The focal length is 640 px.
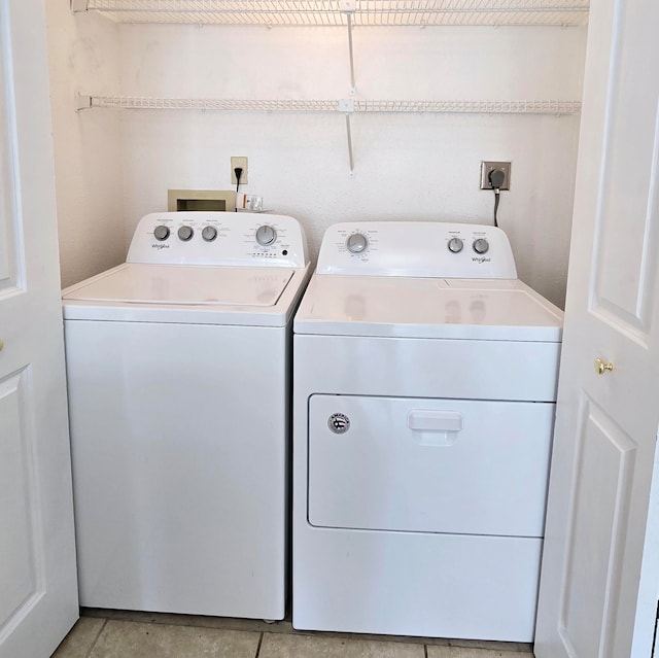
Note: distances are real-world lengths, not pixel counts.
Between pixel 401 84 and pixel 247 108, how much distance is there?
0.54 meters

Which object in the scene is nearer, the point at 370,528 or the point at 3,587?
the point at 3,587

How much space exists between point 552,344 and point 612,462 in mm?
376

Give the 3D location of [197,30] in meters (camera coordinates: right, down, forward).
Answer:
(-0.46, -1.03, 2.21)

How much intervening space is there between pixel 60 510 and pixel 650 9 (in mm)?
1551

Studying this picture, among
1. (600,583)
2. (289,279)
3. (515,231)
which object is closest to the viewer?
(600,583)

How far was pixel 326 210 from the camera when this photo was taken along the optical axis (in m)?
2.31

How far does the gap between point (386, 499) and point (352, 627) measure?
359 millimetres

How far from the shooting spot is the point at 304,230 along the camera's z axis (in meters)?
2.28

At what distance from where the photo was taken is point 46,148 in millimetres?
1371

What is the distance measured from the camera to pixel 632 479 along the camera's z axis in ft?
3.39

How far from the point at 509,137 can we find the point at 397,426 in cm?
124

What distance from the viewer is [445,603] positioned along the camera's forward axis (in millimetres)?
1579

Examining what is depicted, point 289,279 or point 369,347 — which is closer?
point 369,347

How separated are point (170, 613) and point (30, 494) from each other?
534 millimetres

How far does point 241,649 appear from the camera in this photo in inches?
61.9

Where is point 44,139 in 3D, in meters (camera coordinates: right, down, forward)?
(-0.61, -0.40, 1.36)

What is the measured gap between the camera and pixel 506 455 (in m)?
1.50

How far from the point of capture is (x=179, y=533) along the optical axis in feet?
5.21

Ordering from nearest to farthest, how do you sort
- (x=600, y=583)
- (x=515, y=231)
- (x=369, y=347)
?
(x=600, y=583) < (x=369, y=347) < (x=515, y=231)

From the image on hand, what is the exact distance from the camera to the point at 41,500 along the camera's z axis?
1.42m

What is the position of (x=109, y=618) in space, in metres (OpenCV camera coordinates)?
(-0.57, 0.75, 1.66)

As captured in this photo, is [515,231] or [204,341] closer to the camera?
[204,341]
